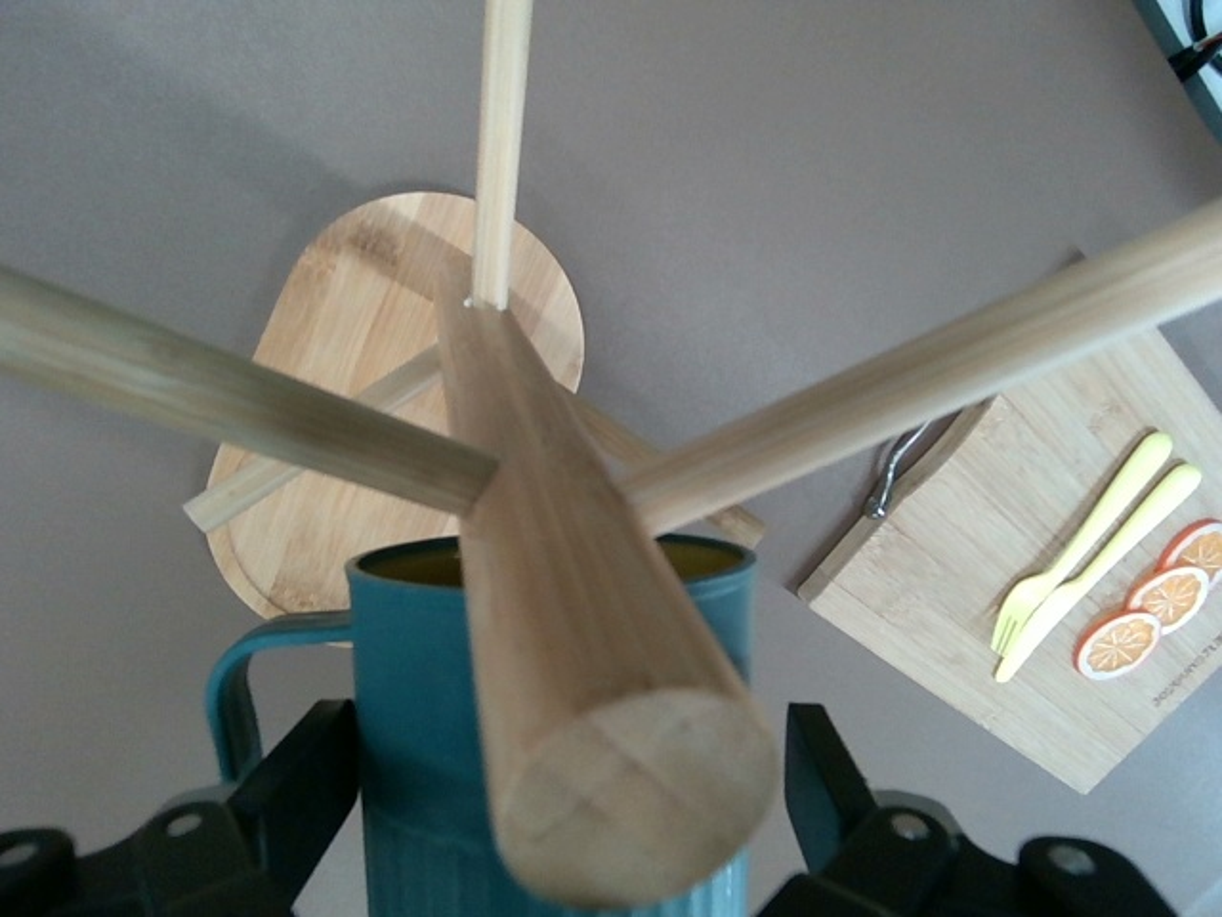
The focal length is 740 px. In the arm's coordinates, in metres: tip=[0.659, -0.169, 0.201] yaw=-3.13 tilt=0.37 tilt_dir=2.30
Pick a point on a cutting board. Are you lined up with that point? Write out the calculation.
Cutting board: pixel (913, 583)
Spot straight below the gripper: (485, 449)
Gap right in the picture ≈ 0.236 m
Gap up in the picture ≈ -0.103 m
Picture right, in the arm's axes = (cos(yaw), sin(yaw)) = (cos(-3.13), sin(-3.13)) = (-1.000, -0.012)
Picture up, in the arm's axes = (-sin(yaw), cos(yaw)) = (0.012, -1.000)
Move = gap right * picture right + gap up * picture up = 0.236 * (-1.000, -0.012) + (-0.103) * (0.012, -1.000) = (-0.237, 0.100) m
Target = tip + move = (0.659, -0.169) + (-0.237, 0.100) = (0.422, -0.069) m
Distance to move = sqrt((-0.237)^2 + 0.100^2) = 0.257 m
Lined up (within 0.02 m)? 0.257 >= 0.02, so no
